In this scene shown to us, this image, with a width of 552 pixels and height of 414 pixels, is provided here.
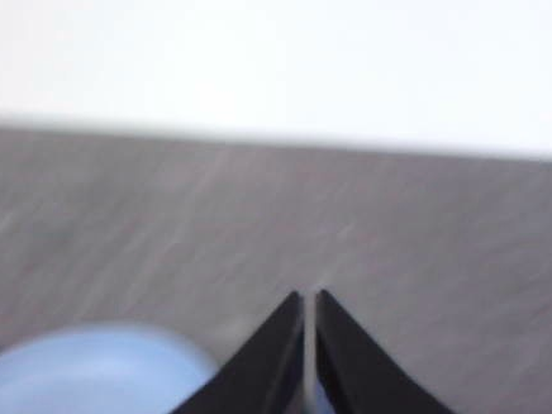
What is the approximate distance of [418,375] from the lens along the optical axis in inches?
16.83

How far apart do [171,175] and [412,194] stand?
28.0 centimetres

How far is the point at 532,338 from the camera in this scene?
45.6 cm

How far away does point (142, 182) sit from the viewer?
0.662 m

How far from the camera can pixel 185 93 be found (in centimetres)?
75.2

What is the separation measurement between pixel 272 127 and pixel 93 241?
29.1cm

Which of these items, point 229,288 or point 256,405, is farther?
point 229,288

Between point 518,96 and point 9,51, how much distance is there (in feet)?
2.146

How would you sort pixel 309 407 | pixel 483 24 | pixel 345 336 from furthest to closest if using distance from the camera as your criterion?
pixel 483 24, pixel 309 407, pixel 345 336

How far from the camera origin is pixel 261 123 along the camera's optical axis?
757 mm

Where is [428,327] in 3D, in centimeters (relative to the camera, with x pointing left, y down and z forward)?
(-12.4, 9.8, 46.8)

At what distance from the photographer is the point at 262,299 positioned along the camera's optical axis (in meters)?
0.498

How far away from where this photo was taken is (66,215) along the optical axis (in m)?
0.606

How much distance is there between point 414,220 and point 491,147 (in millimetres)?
204

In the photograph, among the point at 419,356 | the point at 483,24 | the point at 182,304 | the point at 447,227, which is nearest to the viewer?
the point at 419,356

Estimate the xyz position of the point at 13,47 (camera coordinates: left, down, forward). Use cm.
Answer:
(34.2, -20.9, 75.8)

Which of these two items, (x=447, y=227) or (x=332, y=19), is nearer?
(x=447, y=227)

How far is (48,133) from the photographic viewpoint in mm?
770

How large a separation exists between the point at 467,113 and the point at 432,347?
0.364 metres

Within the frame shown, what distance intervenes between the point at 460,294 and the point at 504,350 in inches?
2.61

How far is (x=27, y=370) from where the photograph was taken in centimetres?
40.6

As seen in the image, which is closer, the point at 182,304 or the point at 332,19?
the point at 182,304

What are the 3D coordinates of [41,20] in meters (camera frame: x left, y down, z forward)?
(0.297, -0.236, 0.733)
